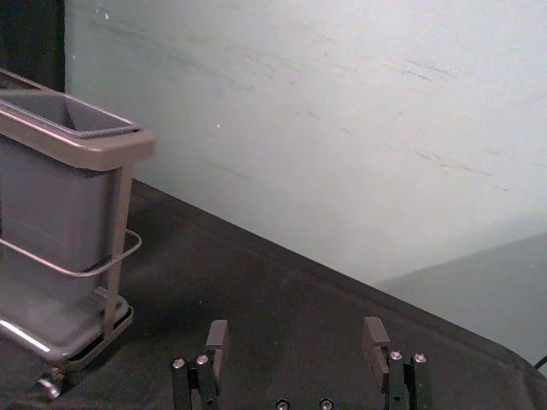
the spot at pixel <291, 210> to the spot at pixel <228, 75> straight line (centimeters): 32.3
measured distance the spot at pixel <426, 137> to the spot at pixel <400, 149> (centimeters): 4.9
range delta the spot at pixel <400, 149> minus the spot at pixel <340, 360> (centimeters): 33.2
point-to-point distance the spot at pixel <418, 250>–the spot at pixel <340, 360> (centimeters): 46.3
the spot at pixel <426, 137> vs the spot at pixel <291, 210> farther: spot at pixel <291, 210>
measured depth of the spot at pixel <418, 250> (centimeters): 71.0
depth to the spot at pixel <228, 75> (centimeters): 71.0
